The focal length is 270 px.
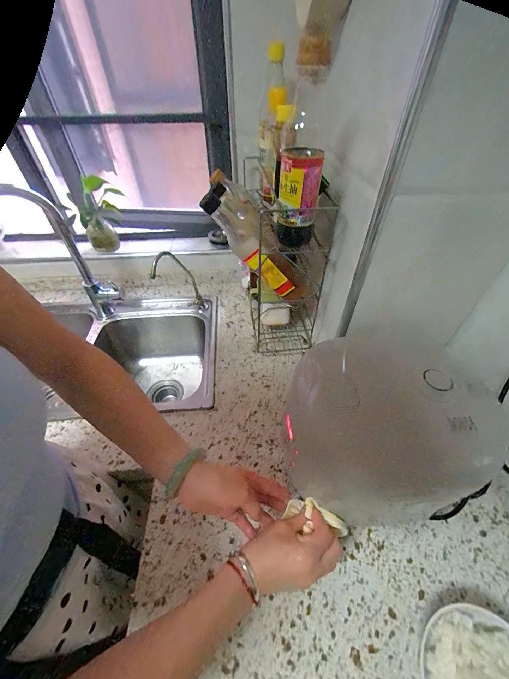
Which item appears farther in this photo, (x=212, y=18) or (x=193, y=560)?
(x=212, y=18)

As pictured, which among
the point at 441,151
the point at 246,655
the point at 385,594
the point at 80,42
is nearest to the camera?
the point at 441,151

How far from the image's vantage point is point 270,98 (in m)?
0.48

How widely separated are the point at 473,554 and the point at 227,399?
0.47 metres

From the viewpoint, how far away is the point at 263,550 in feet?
1.04

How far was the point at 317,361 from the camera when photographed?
43.8 centimetres

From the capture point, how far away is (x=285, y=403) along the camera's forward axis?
0.57m

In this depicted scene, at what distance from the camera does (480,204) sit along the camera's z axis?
37.2 cm

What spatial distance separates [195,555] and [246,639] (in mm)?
115

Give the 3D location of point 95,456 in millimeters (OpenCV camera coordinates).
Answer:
(-300, 222, 501)

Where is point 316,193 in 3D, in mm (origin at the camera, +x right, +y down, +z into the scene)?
(93, -219, 399)

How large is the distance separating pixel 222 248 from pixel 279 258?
34.9 cm

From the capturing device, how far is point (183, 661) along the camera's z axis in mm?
251

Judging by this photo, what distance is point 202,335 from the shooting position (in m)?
0.84

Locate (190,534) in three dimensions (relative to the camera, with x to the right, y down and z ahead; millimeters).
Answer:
(-99, 303, 413)

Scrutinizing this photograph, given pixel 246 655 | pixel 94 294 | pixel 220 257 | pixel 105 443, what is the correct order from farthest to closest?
pixel 220 257 > pixel 94 294 > pixel 105 443 > pixel 246 655

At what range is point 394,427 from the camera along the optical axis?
387 millimetres

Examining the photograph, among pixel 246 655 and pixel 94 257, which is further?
pixel 94 257

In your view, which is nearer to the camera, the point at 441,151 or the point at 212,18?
the point at 441,151

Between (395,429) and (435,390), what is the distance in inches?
3.24

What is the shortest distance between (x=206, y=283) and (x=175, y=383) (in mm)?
340

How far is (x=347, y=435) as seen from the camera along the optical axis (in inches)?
17.15

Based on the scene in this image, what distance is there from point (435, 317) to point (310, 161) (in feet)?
1.27
